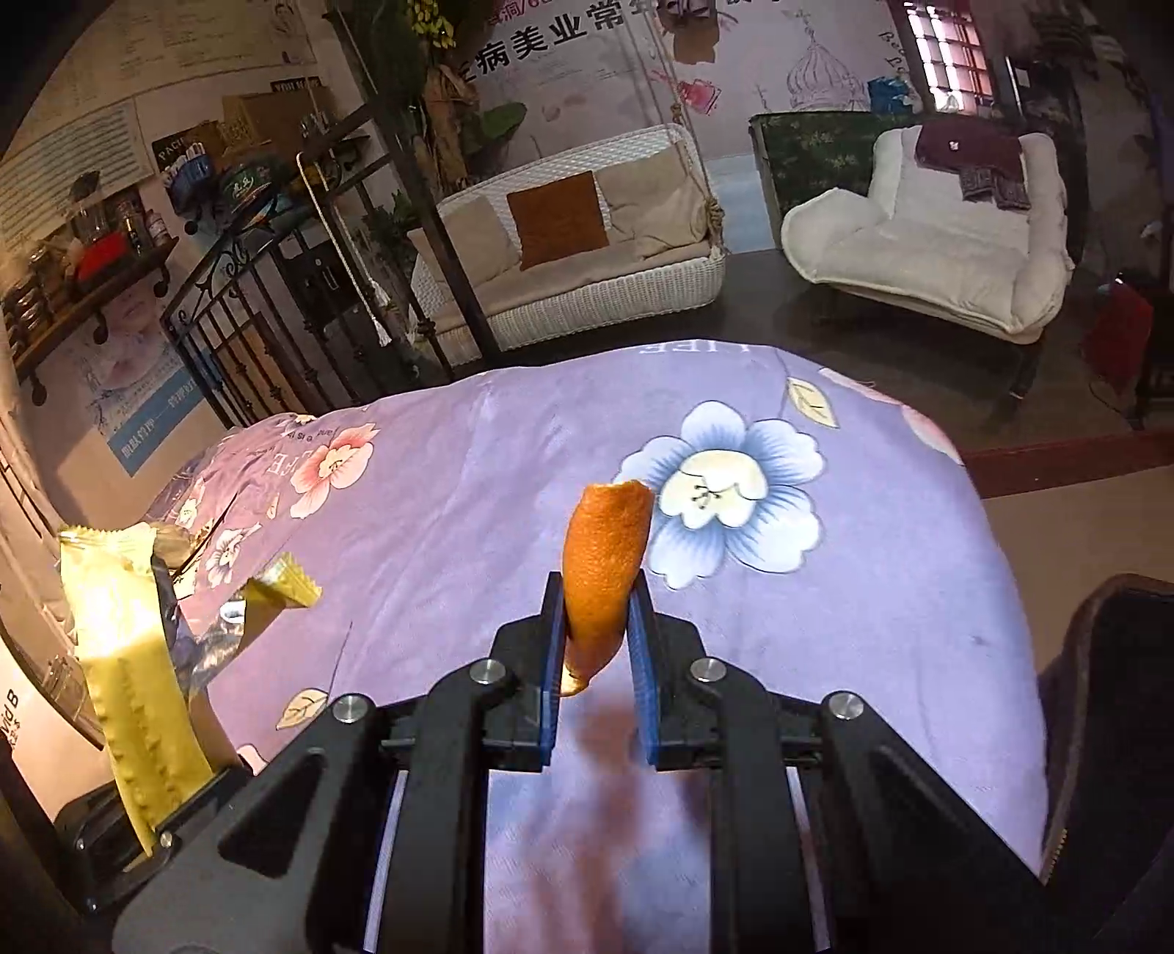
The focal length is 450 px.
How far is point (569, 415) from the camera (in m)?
0.369
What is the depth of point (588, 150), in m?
1.396
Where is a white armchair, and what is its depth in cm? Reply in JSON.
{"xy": [947, 243], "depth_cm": 79.5}
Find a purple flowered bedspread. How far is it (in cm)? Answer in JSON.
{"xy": [456, 514], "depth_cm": 34.1}
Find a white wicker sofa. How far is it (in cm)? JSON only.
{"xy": [599, 291], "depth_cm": 120.5}
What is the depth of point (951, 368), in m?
0.926
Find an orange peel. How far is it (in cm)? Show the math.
Location: (604, 566)
Edges: (562, 580), (629, 595)
Apparent span = √((629 − 562)² + (595 − 580)²) = 69 px
Physical span ≈ 1.6 cm
Distance from the camera = focal length × physical span / apparent span = 450 × 1.6 / 69 = 10.4 cm
